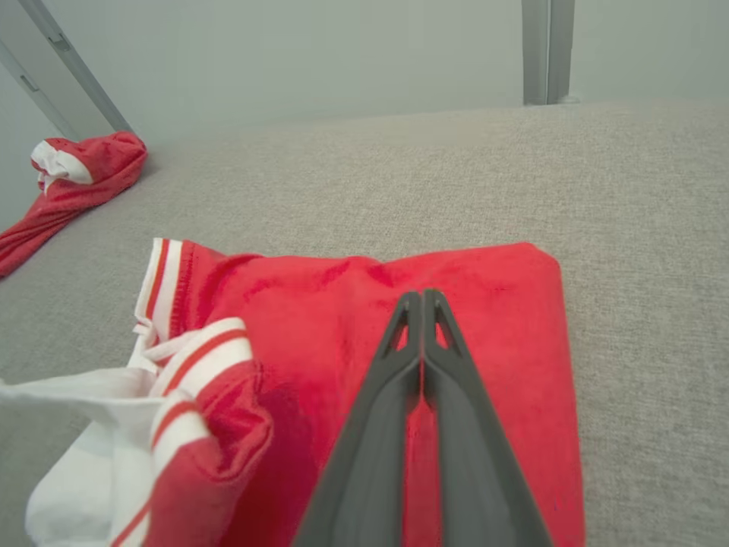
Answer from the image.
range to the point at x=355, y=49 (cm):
64.7
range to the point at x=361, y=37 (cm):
63.0
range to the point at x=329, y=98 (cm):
73.6
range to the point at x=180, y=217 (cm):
33.3
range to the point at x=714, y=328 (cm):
13.5
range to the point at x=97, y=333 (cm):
25.8
